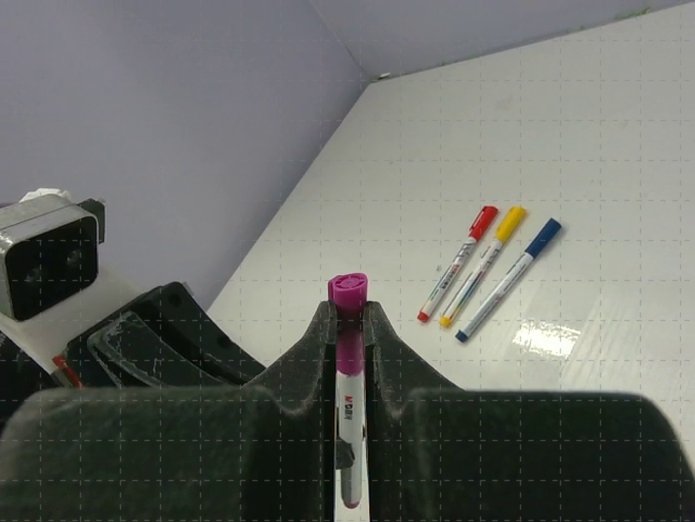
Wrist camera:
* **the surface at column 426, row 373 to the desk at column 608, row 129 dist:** 434 millimeters
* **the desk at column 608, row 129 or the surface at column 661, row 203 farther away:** the desk at column 608, row 129
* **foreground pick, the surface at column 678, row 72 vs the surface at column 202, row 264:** the surface at column 678, row 72
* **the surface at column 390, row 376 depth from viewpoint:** 83 millimeters
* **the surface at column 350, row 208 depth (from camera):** 641 millimeters
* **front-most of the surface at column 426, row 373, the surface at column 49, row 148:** the surface at column 426, row 373
